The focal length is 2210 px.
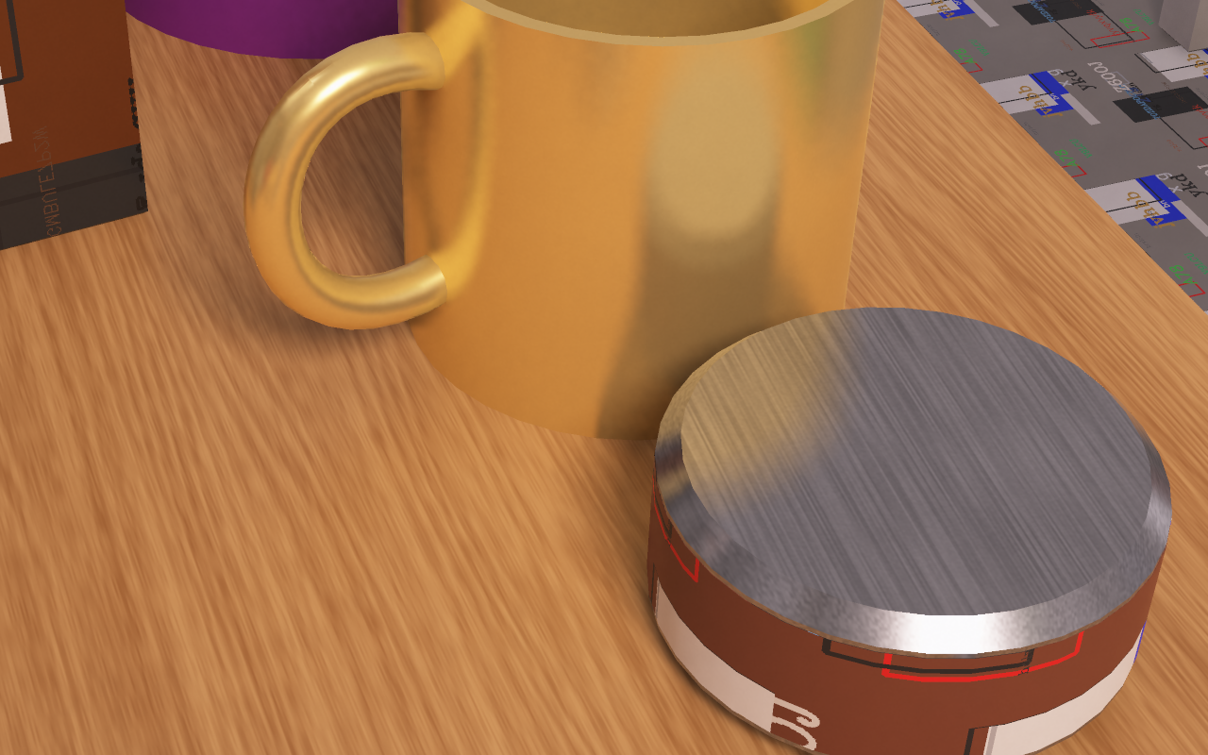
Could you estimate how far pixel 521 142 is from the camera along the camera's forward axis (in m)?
0.38

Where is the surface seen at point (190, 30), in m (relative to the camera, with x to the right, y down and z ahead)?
(-0.097, -0.081, 0.520)

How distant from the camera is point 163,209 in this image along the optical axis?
46.9cm

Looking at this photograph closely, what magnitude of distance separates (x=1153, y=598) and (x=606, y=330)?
0.11 metres

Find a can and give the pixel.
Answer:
[904, 535]

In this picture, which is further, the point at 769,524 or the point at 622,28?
the point at 622,28

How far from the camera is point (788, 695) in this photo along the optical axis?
1.139ft

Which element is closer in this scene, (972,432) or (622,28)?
(972,432)

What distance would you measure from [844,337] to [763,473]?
0.04m

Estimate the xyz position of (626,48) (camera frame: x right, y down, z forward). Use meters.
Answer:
(0.004, -0.054, 0.363)

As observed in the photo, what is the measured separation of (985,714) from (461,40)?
0.14m

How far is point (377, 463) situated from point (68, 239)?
9.7 cm

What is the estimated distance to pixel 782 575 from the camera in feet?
1.11

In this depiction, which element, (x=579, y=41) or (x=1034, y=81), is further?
(x=1034, y=81)

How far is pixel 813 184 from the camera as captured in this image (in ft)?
1.30

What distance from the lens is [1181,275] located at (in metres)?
1.76

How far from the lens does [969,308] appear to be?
0.45 m

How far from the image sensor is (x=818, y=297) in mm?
417
